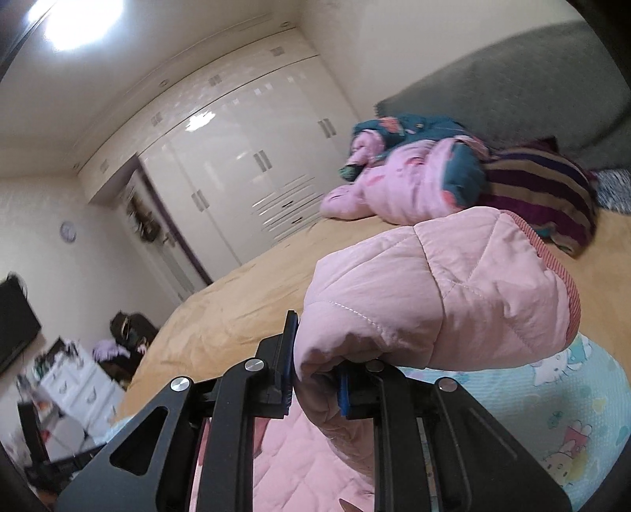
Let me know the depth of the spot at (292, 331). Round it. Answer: 4 in
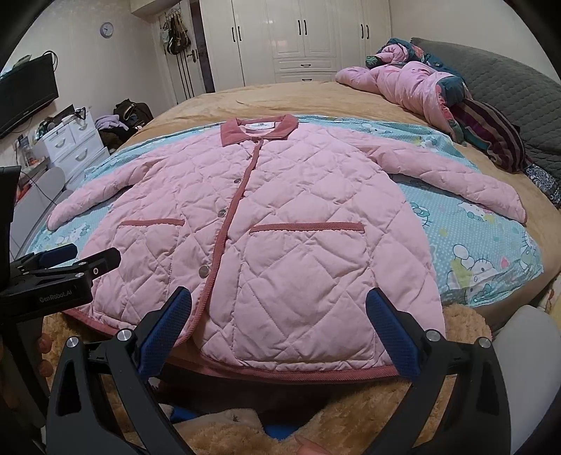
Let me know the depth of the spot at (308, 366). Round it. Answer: 7 in
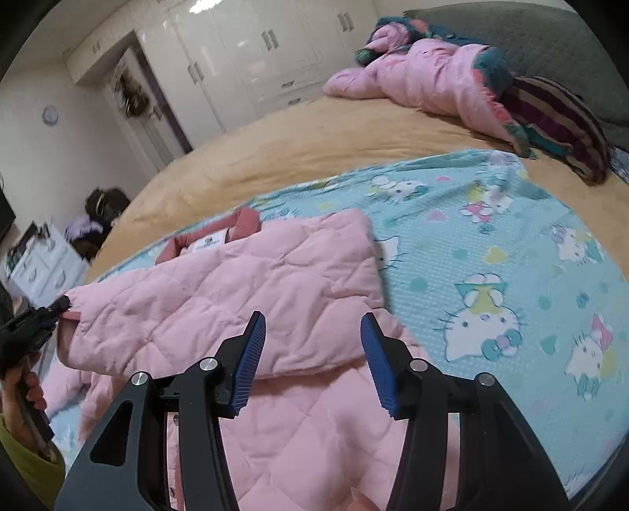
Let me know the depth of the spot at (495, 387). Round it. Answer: 2 in
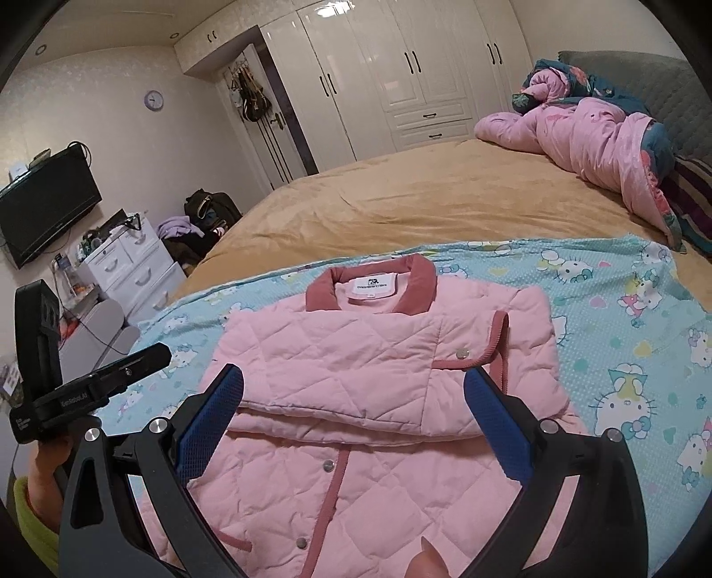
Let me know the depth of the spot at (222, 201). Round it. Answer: 82 in
